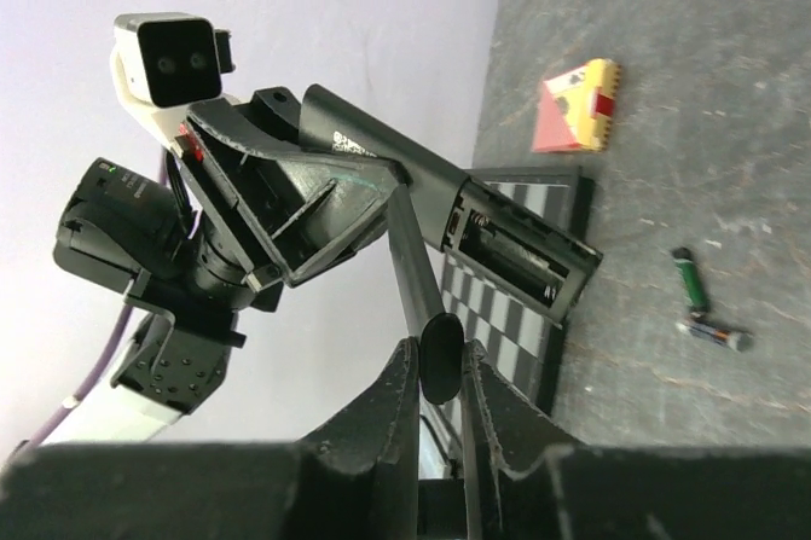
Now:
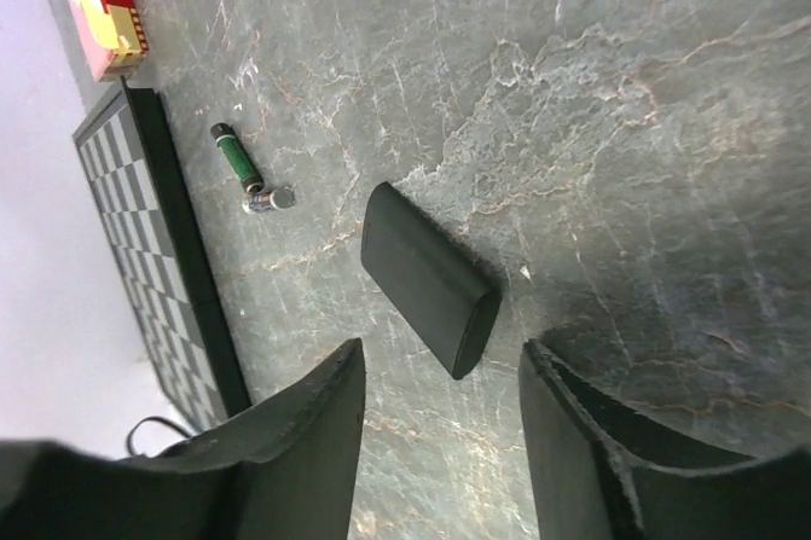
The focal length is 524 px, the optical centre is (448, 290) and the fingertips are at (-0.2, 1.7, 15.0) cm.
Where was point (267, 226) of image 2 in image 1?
[687, 347]
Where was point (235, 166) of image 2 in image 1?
[690, 289]
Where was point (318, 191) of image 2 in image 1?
[797, 358]
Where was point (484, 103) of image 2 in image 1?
out of view
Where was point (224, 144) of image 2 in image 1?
[684, 267]
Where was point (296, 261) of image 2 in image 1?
[714, 392]
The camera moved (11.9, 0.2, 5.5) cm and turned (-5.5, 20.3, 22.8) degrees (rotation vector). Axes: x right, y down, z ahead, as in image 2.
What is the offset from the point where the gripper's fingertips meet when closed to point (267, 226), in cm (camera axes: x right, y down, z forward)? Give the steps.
Same point in image 1: (687, 347)
Lens distortion: small
With the camera's turn undone = (687, 347) rotated by (5.5, -20.3, -22.8) degrees = (485, 241)
Disparity in x = 485 − 267 = 218 px
Pixels from centre = 485 − 448 = 37 px
Depth = (focal length × move right − pixels from centre × move ahead) ÷ disparity = (524 × 11.9 − 37 × 5.5) ÷ 218 = (6235.6 − 203.5) ÷ 218 = 6032.1 ÷ 218 = 27.7 cm
Right of the camera = (x − centre x) × depth ÷ focal length = (267 − 448) × 27.7 ÷ 524 = -9.6 cm
Down from the camera = (y − centre y) × depth ÷ focal length = (226 − 290) × 27.7 ÷ 524 = -3.4 cm
From the fingertips = (right, down, depth) − fingertips = (-9.6, -3.4, 27.7) − (-0.2, 1.7, 15.0) = (-9.4, -5.1, 12.7) cm
Between the fingers? no
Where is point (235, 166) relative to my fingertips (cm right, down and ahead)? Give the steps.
Same point in image 1: (690, 289)
Lens distortion: small
With the camera's turn undone = (690, 289) rotated by (5.5, -20.3, -22.8) degrees = (468, 190)
Disparity in x = 468 − 235 = 233 px
Pixels from centre = 468 − 448 = 20 px
Depth = (focal length × move right − pixels from centre × move ahead) ÷ disparity = (524 × 11.9 − 20 × 5.5) ÷ 233 = (6235.6 − 110) ÷ 233 = 6125.6 ÷ 233 = 26.3 cm
Right of the camera = (x − centre x) × depth ÷ focal length = (235 − 448) × 26.3 ÷ 524 = -10.7 cm
Down from the camera = (y − centre y) × depth ÷ focal length = (166 − 290) × 26.3 ÷ 524 = -6.2 cm
From the fingertips = (right, down, depth) − fingertips = (-10.7, -6.2, 26.3) − (-0.2, 1.7, 15.0) = (-10.5, -7.9, 11.3) cm
Between the fingers? no
